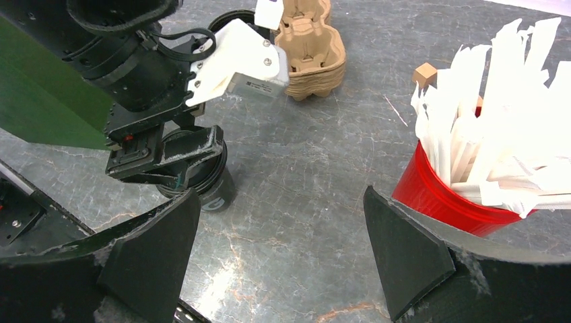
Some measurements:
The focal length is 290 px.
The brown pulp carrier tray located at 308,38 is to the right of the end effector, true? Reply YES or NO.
YES
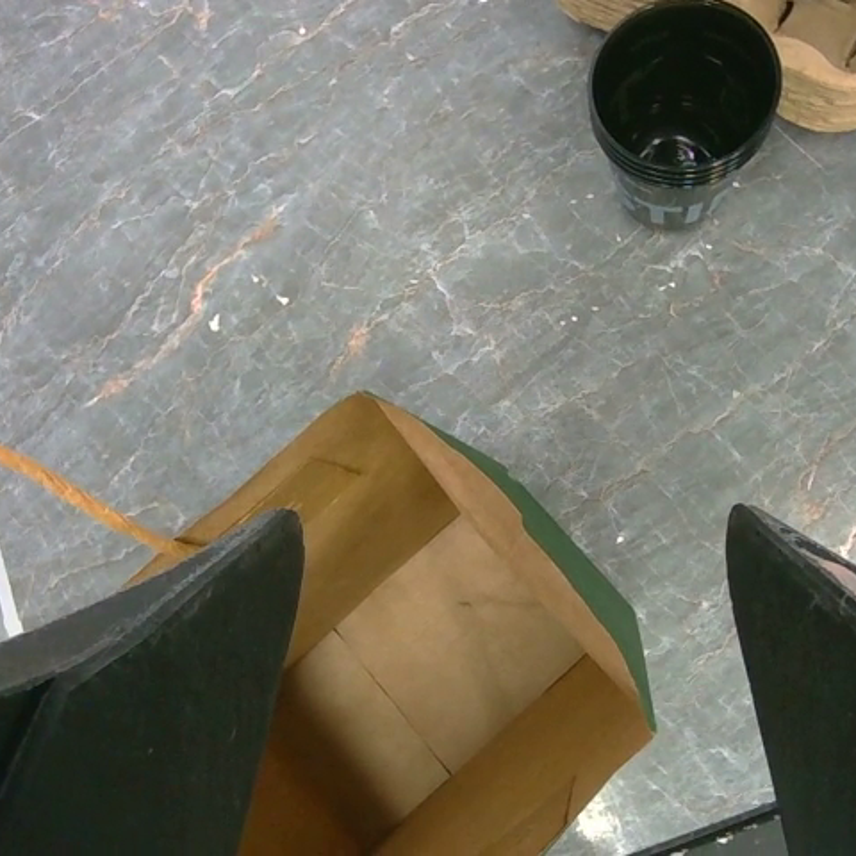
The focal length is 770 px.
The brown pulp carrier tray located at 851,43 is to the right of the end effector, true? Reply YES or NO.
YES
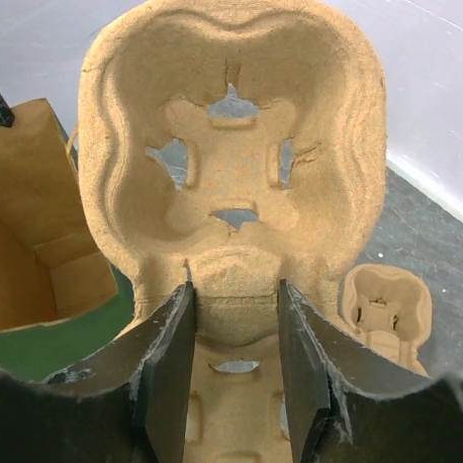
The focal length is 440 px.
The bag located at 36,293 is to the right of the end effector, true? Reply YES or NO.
NO
